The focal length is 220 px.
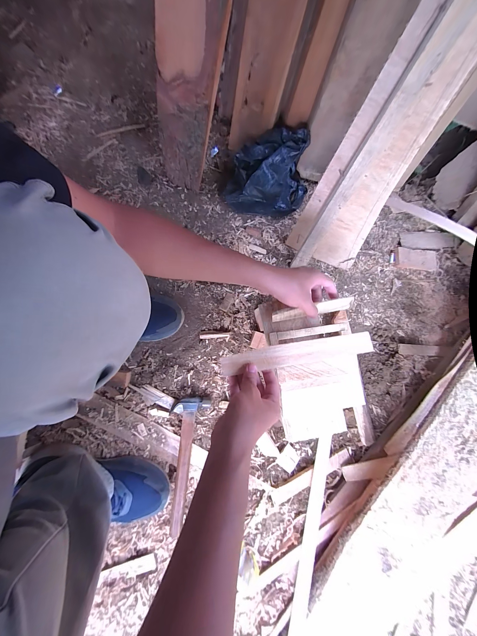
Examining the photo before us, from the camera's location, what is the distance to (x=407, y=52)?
12.42 inches

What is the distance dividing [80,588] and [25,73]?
126.4cm

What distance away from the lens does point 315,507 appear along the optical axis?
1.675 feet

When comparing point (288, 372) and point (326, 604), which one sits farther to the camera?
point (326, 604)

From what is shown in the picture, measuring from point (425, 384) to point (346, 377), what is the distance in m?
0.311

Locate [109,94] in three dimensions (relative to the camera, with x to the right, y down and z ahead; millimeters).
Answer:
(-404, -701, 698)

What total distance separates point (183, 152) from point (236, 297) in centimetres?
37.2

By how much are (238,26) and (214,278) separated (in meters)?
0.600

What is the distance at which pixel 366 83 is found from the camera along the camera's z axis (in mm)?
426

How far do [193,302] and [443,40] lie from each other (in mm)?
568

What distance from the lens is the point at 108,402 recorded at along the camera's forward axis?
51.1 cm

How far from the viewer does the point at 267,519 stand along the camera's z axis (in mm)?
505

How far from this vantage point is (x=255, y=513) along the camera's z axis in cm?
49.4

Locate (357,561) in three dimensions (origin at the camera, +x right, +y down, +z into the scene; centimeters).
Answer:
(23.5, 48.1, 44.1)

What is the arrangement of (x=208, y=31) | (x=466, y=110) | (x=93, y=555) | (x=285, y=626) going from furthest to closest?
(x=466, y=110)
(x=285, y=626)
(x=208, y=31)
(x=93, y=555)

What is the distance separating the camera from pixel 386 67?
32.9 cm

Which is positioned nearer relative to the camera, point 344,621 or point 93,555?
point 93,555

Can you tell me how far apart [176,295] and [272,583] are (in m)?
0.679

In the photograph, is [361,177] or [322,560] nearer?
[361,177]

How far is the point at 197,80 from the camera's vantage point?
41.2 centimetres

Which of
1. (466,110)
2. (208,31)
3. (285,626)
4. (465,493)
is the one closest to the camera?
(208,31)

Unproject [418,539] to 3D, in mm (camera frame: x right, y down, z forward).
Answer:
(340, 419, 422)

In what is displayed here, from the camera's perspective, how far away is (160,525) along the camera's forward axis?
19.18 inches
